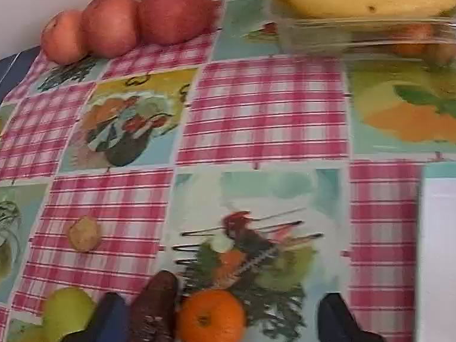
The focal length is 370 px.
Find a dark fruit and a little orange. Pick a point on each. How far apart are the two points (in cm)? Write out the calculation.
Dark fruit: at (153, 307), depth ≈ 19.5 cm
Little orange: at (212, 321), depth ≈ 17.9 cm
Gap across the image ≈ 3.3 cm
Depth gap = 19.5 − 17.9 = 1.6 cm
Straight-line distance = √(gap across the image² + depth gap²) = √(3.3² + 1.6²) = 3.7 cm
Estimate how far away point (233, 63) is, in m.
0.316
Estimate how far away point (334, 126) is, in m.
0.241
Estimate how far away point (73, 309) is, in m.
0.200
